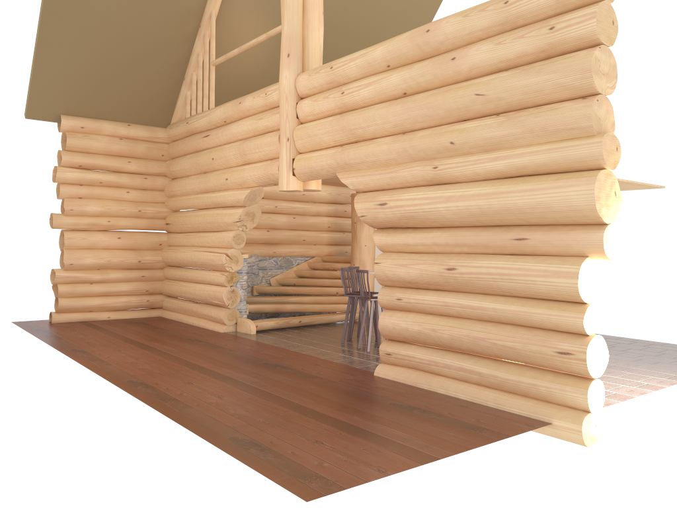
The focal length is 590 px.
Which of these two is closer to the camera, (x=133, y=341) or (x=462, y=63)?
(x=462, y=63)

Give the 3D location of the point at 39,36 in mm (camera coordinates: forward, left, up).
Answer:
(11106, 5667, 4126)

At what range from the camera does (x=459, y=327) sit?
6.73 meters

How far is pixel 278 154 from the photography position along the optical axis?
9.98 meters

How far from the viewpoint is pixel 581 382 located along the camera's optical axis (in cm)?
563

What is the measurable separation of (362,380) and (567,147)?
370cm

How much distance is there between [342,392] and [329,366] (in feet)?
4.92

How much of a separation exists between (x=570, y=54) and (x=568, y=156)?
1.02 m

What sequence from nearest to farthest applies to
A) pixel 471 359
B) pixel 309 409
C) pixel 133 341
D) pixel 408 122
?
pixel 309 409, pixel 471 359, pixel 408 122, pixel 133 341

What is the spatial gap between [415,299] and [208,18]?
8.29 m

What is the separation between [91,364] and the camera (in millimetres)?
8229

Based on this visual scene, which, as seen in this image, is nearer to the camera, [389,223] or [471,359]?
[471,359]

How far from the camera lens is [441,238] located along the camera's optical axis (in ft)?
23.2

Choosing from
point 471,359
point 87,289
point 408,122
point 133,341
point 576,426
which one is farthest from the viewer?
point 87,289

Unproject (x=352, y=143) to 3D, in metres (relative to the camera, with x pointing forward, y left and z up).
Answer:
(8.54, -0.21, 1.61)

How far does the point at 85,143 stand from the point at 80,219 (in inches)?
64.0

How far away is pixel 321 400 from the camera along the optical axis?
6.46 meters

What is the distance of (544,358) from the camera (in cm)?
587

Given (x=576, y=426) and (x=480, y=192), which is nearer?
(x=576, y=426)

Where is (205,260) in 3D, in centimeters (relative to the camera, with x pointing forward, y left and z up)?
(1183, 269, -14)

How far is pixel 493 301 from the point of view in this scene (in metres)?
6.41

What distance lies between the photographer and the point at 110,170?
12989mm

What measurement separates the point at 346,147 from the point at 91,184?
6.92 meters
